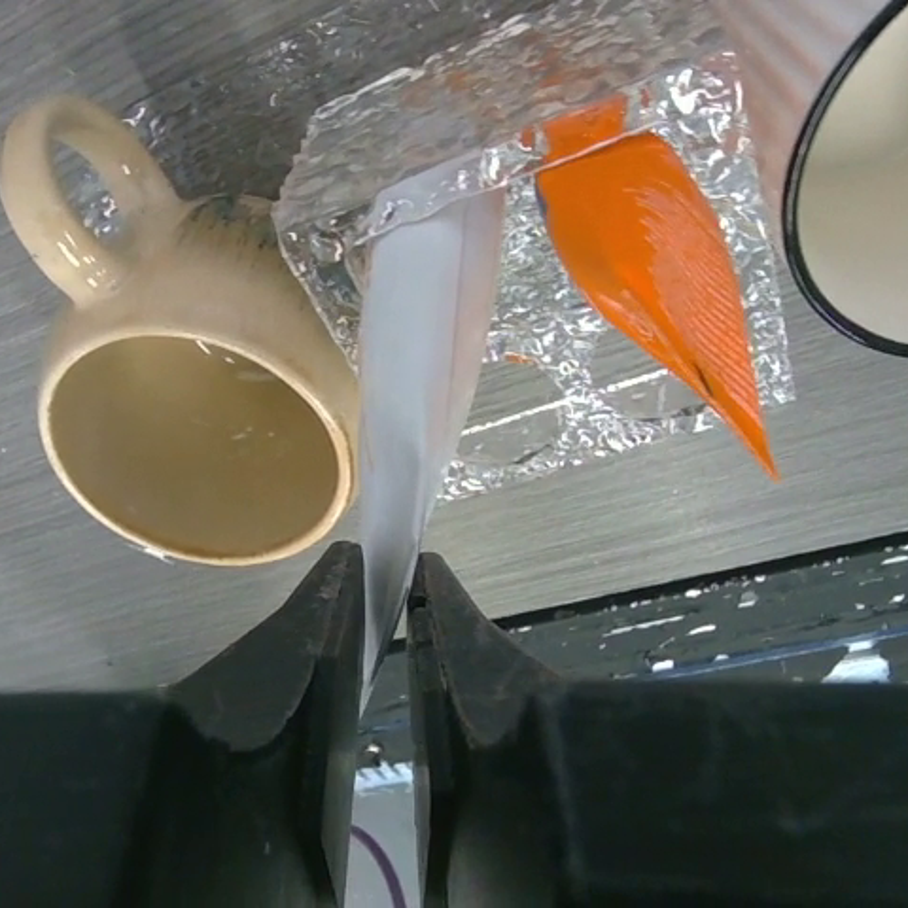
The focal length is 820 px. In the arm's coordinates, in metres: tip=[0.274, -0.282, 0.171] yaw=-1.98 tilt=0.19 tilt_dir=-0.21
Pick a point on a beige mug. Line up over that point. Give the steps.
Beige mug: pixel (197, 386)
Going straight down, the gripper lands at: (405, 216)
Gap right in the picture ≈ -0.070 m
Gap up in the picture ≈ -0.050 m
Picture right, in the arm's axes = (cos(yaw), sin(yaw)) = (cos(-1.98), sin(-1.98)) = (-0.398, -0.917)
Picture up, in the arm's axes = (-sin(yaw), cos(yaw)) = (0.917, -0.398)
Move = gap right × picture right + gap up × picture up = -0.070 × (-0.398, -0.917) + (-0.050) × (0.917, -0.398) = (-0.018, 0.084) m
Target = tip + move = (0.274, -0.282) + (-0.018, 0.084) = (0.256, -0.198) m
Distance to move = √((-0.018)² + 0.084²) = 0.086 m
Lined up before the move (within 0.02 m)? 0.086 ≥ 0.02, so no
